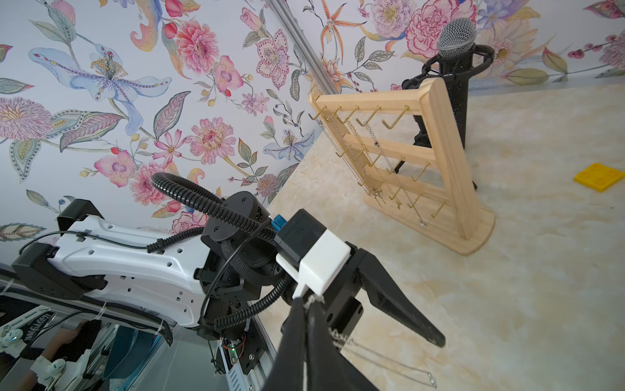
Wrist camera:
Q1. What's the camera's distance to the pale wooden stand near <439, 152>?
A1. about 24.9 cm

